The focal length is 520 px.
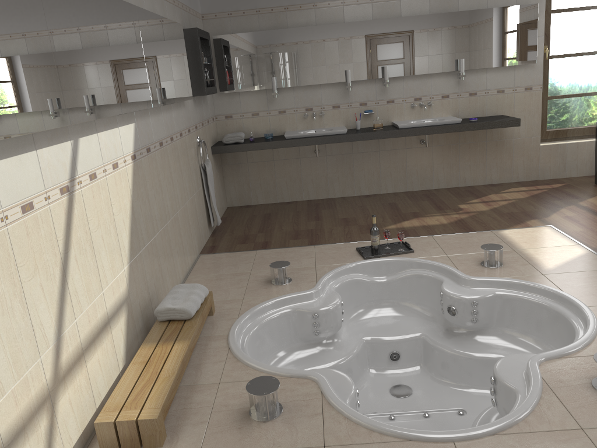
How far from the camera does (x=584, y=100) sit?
19.4 feet

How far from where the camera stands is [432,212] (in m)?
5.10

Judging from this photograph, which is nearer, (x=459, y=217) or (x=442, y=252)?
(x=442, y=252)

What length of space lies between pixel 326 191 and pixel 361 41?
1.69 m

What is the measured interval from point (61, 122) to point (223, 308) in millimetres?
1699

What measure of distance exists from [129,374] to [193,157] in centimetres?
254

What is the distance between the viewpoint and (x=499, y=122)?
5310mm

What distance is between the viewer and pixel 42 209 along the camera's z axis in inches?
79.0

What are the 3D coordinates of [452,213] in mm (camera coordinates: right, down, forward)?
(1479, -98, 4979)

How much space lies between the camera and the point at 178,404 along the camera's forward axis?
2.40 metres

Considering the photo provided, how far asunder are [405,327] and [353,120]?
2840 millimetres

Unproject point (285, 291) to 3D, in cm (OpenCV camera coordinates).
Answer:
(-9, 46, 354)

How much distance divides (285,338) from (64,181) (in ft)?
5.84

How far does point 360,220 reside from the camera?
16.5ft

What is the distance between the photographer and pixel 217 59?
5575 mm

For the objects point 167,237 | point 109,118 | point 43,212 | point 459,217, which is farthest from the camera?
point 459,217

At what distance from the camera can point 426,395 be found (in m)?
3.33

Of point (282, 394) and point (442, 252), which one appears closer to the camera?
point (282, 394)

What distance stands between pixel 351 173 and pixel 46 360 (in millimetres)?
4467

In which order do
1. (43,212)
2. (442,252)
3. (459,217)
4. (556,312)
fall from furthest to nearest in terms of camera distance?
(459,217) → (442,252) → (556,312) → (43,212)

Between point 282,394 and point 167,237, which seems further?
point 167,237

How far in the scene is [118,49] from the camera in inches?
107

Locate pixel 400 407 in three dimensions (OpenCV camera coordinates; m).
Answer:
(0.64, 1.15, 3.24)
